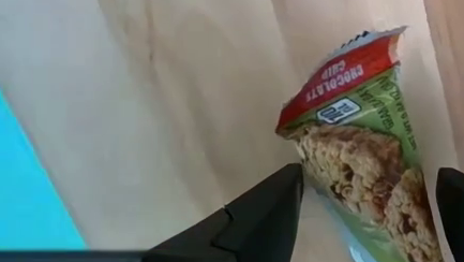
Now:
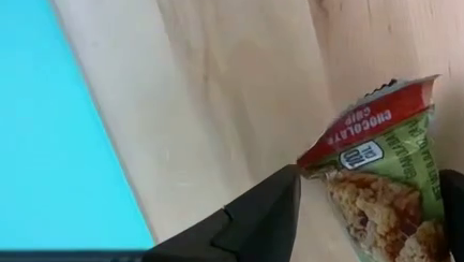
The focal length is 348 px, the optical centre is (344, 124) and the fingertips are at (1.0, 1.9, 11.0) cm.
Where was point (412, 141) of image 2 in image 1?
[385, 94]
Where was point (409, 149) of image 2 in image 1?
[385, 101]
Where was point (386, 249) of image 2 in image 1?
[373, 202]
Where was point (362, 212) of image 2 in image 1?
[347, 165]
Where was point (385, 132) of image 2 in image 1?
[357, 89]
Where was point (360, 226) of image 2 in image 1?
[346, 181]
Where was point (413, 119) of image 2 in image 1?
[382, 76]
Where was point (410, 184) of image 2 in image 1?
[390, 133]
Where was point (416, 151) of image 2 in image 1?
[391, 103]
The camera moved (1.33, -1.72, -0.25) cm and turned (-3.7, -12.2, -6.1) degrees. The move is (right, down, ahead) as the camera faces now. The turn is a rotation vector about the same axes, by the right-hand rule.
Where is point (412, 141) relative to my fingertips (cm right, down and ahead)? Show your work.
Match in image 1: (385, 94)
Lens distortion: small
Without the rotation = (385, 94) rotated by (3.7, 12.2, 6.1) degrees = (468, 78)
Parallax in y = 78 - 141 = -63 px
Pixels from centre = 78 - 124 = -46 px
Depth = (focal length * move down - pixels from centre * move ahead) / parallax = (348 * (-1.72) - (-46) * (-0.25)) / (-63) = (-598.56 - 11.5) / (-63) = -610.06 / (-63) = 9.7 cm
Right of the camera = (x - centre x) * depth / focal length = (412 - 344) * 9.7 / 348 = 1.9 cm
Down from the camera = (y - centre y) * depth / focal length = (141 - 124) * 9.7 / 348 = 0.5 cm
Offset = (right, down, depth) - fingertips = (1.9, 0.5, 9.7) - (1.0, 1.9, 11.0) = (0.9, -1.4, -1.3) cm
Between the fingers? maybe
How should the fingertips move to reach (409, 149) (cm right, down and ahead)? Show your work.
Match in image 1: (385, 101)
Lens distortion: small
Without the rotation = (385, 101) rotated by (3.7, 12.2, 6.1) degrees = (467, 85)
Parallax in y = 85 - 149 = -64 px
Pixels from centre = 85 - 124 = -39 px
Depth = (focal length * move down - pixels from centre * move ahead) / parallax = (348 * (-1.72) - (-39) * (-0.25)) / (-64) = (-598.56 - 9.75) / (-64) = -608.31 / (-64) = 9.5 cm
Right of the camera = (x - centre x) * depth / focal length = (409 - 344) * 9.5 / 348 = 1.8 cm
Down from the camera = (y - centre y) * depth / focal length = (149 - 124) * 9.5 / 348 = 0.7 cm
Offset = (right, down, depth) - fingertips = (1.8, 0.7, 9.5) - (1.0, 1.9, 11.0) = (0.8, -1.2, -1.5) cm
Between the fingers? maybe
